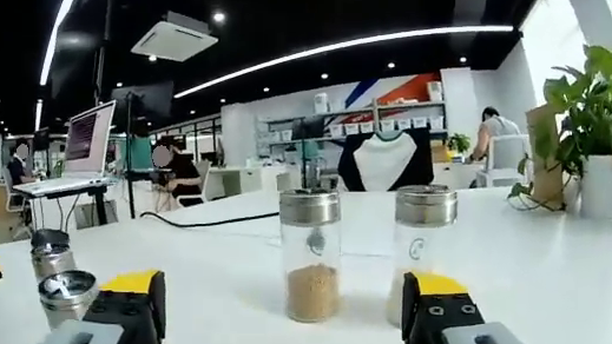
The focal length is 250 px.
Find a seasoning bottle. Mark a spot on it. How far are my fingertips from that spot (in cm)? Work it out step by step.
Where the fingertips would meet: at (305, 265), depth ≈ 12.8 cm
Seasoning bottle: at (308, 211), depth ≈ 19.6 cm
Forward = object depth - fingertip depth = 19.6 - 12.8 = 6.8 cm
Right of the fingertips ≈ 0.8 cm
Down from the fingertips ≈ -1.7 cm
Total distance = sqrt(forward^2 + right^2 + down^2) = sqrt(6.8^2 + 0.8^2 + (-1.7)^2) = 7.1 cm
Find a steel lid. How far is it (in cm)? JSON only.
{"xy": [423, 205], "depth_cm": 15.8}
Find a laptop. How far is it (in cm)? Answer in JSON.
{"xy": [91, 125], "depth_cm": 63.3}
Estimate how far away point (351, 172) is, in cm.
111.3
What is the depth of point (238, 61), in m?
4.477
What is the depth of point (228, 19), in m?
3.047
